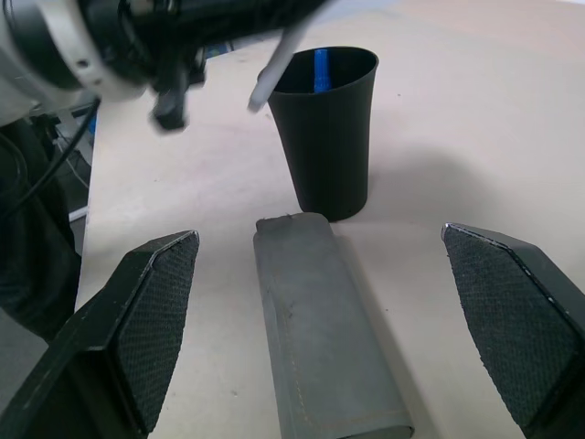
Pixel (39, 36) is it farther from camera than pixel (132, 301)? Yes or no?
Yes.

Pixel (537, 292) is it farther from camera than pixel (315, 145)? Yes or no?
No.

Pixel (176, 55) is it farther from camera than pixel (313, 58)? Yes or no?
No.

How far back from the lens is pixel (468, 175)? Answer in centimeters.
From the viewpoint of this photo, pixel (468, 175) is 30.4cm away.

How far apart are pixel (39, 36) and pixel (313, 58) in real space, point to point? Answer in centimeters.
The vector from pixel (39, 36) to pixel (313, 58) has a length of 17.7cm.

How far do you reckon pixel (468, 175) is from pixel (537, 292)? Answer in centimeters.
The segment joining pixel (468, 175) and pixel (537, 292) has a length of 26.7cm.

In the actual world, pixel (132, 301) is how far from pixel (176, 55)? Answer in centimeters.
As the crow flies, pixel (132, 301) to pixel (176, 55) is 13.1cm.

